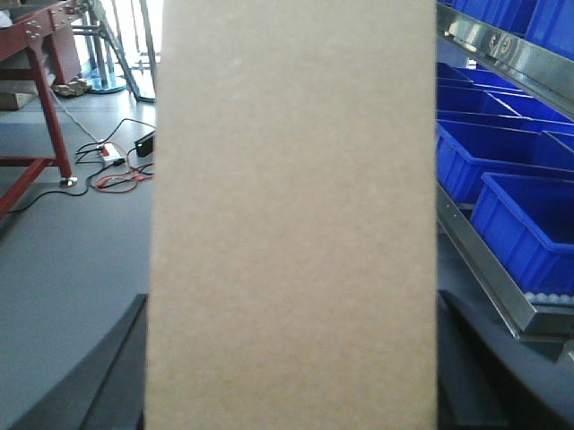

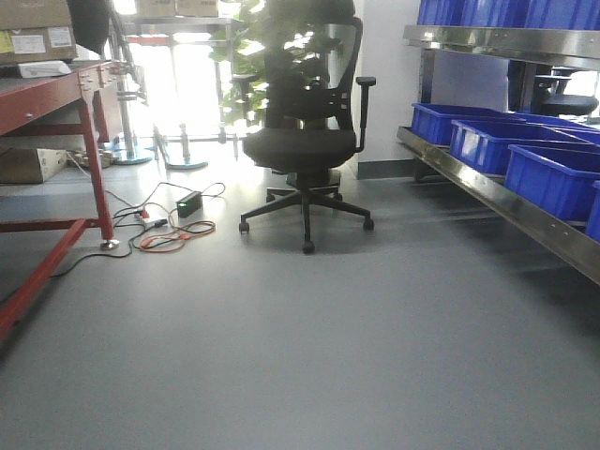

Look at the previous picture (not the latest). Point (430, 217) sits 80 millimeters from the camera.
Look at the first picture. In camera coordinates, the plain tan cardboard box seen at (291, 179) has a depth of 79 millimeters.
